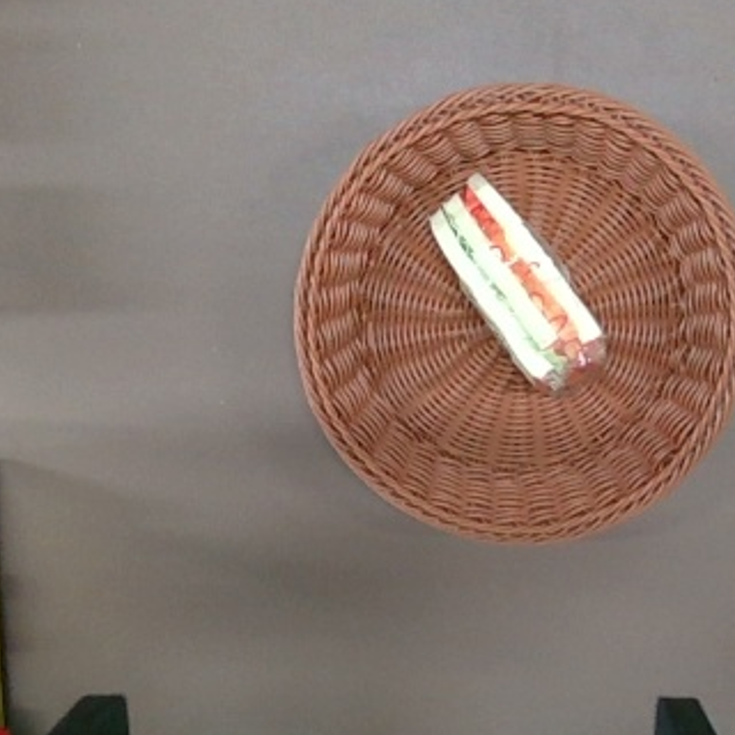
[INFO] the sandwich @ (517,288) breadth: 5.0cm.
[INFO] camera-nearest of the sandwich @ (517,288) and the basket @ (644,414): The sandwich.
